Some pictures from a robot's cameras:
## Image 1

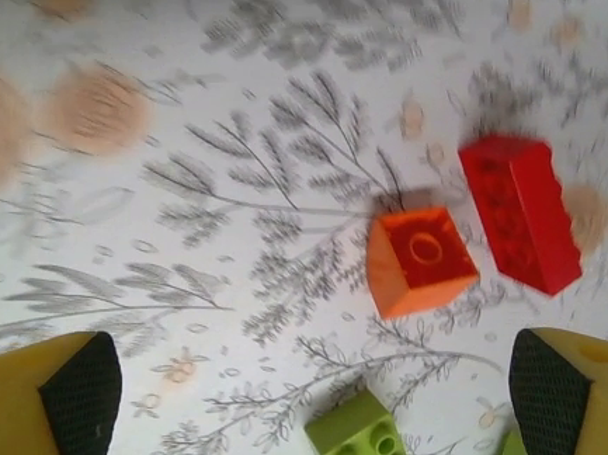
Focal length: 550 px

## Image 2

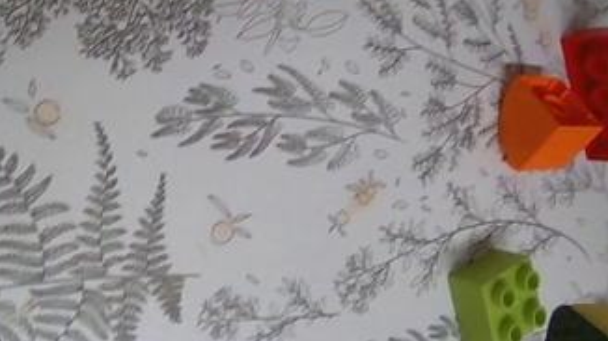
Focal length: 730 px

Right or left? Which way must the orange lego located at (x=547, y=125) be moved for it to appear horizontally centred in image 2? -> Left
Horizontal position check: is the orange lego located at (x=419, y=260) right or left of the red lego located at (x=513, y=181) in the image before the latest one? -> Left
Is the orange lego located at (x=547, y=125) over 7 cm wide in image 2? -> Nope
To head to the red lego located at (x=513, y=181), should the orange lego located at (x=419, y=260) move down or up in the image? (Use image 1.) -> Up
